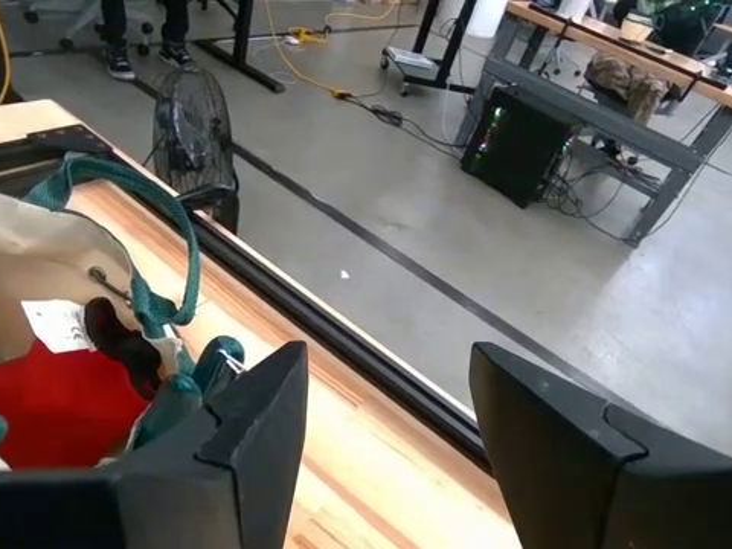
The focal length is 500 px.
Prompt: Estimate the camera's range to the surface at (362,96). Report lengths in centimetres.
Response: It's 324.8cm away.

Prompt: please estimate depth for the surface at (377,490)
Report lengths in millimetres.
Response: The surface at (377,490) sits about 352mm away.

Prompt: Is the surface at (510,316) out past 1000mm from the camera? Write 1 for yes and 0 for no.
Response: 1

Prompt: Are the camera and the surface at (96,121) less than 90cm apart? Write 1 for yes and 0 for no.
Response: 0

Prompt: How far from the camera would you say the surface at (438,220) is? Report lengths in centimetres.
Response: It's roughly 241.6cm from the lens.

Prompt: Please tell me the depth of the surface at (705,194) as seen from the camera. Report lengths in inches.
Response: Approximately 147.0in.

